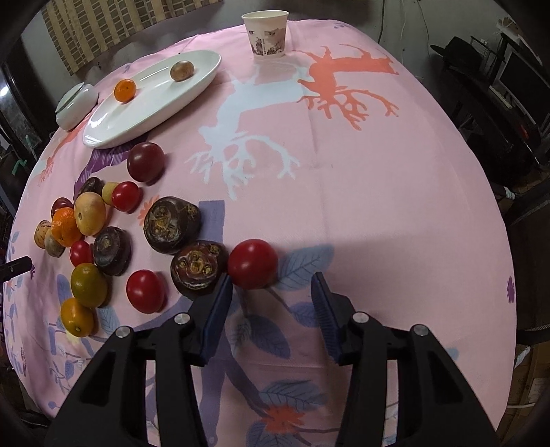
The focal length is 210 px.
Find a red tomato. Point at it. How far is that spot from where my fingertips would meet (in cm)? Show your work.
Where the fingertips would meet: pixel (274, 283), depth: about 12.9 cm
Red tomato: pixel (252, 263), depth: about 11.6 cm
Forward = object depth - fingertip depth = 11.6 - 12.9 = -1.3 cm
Right of the fingertips: about -1.2 cm
Down from the fingertips: about -1.5 cm
Straight-line distance = sqrt(forward^2 + right^2 + down^2) = sqrt((-1.3)^2 + (-1.2)^2 + (-1.5)^2) = 2.3 cm
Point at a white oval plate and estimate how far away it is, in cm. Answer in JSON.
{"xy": [137, 113], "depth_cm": 24.8}
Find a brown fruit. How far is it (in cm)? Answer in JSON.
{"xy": [182, 70], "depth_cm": 25.0}
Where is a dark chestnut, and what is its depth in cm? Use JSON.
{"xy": [197, 270], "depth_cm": 12.8}
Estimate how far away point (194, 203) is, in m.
0.17
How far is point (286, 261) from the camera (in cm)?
14.3
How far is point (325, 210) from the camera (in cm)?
15.2
